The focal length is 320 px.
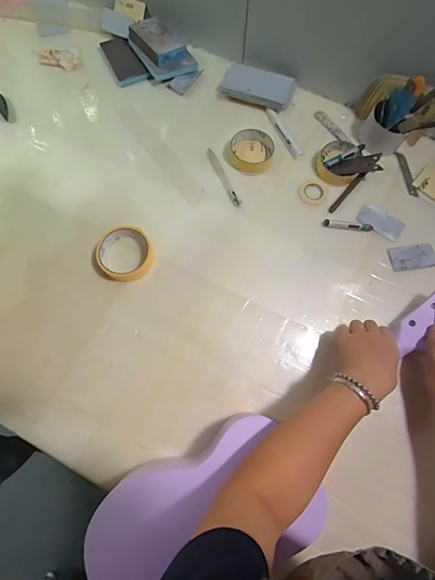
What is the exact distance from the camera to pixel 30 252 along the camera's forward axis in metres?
0.539

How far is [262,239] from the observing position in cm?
54.8

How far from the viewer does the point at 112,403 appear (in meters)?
0.465

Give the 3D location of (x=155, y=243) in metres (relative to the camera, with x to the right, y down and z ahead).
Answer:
(-0.105, -0.079, 0.537)

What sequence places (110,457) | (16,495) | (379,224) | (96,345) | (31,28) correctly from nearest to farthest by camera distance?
(110,457), (96,345), (379,224), (31,28), (16,495)

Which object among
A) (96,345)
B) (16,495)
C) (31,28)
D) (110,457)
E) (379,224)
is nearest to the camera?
(110,457)

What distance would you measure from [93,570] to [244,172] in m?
0.597

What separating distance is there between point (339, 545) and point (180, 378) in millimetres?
300

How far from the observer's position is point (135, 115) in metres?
0.633

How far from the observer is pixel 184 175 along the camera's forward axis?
1.908 feet

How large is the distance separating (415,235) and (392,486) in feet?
1.272

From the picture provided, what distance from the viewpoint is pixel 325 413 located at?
1.183 ft

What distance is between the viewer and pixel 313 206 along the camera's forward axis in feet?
1.865

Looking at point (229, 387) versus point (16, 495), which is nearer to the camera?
point (229, 387)

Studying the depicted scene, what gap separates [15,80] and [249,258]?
613mm

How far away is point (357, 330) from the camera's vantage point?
17.74 inches

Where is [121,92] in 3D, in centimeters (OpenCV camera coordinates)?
(-19.6, -40.1, 64.5)

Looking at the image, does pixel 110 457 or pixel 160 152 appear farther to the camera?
pixel 160 152

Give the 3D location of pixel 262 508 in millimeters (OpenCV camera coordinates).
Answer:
(44, 211, 307)

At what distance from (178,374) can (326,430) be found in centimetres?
22.3

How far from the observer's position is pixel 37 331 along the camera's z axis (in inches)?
19.54

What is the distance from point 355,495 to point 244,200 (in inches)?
18.95
